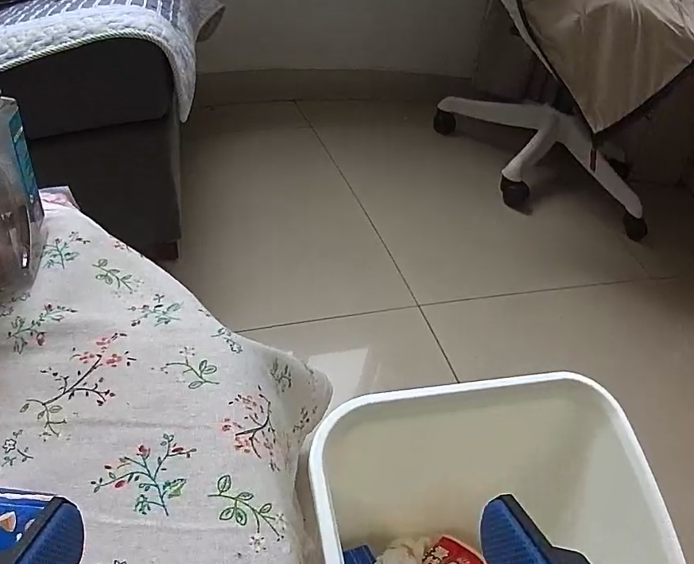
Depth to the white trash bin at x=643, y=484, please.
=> approximately 25.9 cm
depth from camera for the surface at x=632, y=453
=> approximately 27.5 cm
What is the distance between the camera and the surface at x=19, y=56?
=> approximately 42.3 cm
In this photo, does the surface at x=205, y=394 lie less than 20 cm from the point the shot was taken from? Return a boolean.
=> false
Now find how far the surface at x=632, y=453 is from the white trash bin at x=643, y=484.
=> approximately 2.3 cm
